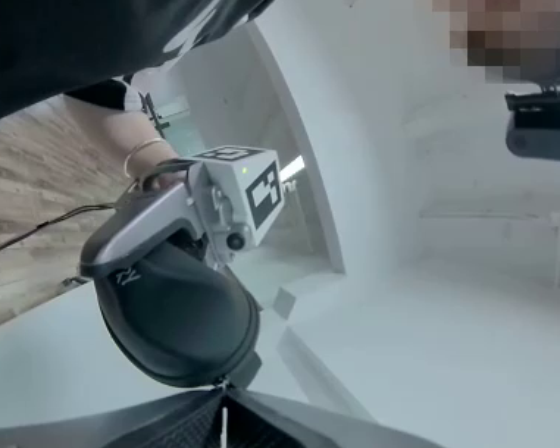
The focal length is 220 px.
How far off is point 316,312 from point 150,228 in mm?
1724

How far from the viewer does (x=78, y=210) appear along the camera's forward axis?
4.741 feet

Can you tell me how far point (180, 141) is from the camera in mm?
6623

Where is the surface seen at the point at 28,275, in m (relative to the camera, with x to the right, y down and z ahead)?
(-1.346, 0.197, 0.700)

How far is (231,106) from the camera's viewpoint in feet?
18.422

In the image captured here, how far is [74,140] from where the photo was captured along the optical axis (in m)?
1.726

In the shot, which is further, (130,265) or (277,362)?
(277,362)

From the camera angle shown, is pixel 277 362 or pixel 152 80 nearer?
pixel 277 362

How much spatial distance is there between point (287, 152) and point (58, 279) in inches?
177.39

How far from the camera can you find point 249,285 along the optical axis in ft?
10.254

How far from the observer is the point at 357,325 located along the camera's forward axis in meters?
1.359

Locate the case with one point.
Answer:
(178,316)

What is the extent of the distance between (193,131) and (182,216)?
7.679 meters

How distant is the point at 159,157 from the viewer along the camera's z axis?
247 mm

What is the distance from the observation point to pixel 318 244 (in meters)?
3.903

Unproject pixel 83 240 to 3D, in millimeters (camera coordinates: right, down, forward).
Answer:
(-1584, 51, 1366)

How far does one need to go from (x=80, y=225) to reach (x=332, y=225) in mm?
2108

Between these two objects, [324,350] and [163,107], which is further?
[163,107]
